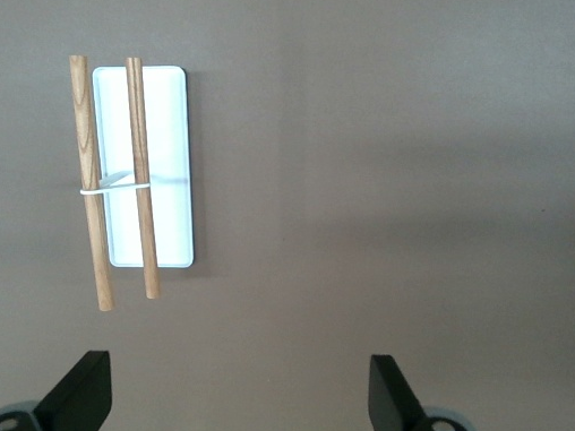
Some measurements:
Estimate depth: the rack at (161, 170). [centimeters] I'd say 51.5 cm.
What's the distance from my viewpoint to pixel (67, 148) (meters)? Close to 0.514 m.
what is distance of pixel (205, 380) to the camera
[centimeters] Depth: 58.9 cm.
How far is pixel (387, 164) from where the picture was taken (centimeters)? Pixel (387, 164) sits about 52.0 cm away.
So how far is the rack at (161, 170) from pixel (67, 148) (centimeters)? Looks like 11.8 cm.
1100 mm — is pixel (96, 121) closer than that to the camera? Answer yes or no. Yes
